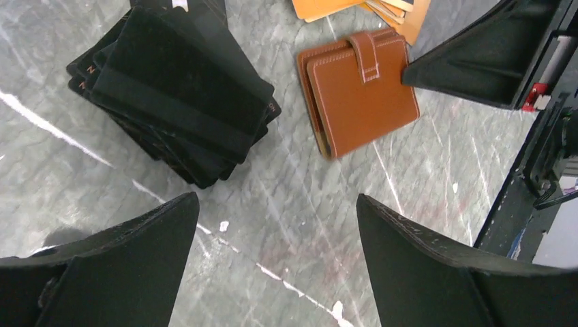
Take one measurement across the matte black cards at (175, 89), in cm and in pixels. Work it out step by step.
Physical size ≈ 9.0 cm
Edge pixels: (133, 139), (228, 27)
Apparent size = sqrt((228 - 133)^2 + (139 - 27)^2) = 147 px
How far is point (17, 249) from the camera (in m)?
0.146
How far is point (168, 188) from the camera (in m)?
0.177
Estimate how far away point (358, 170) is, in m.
0.244
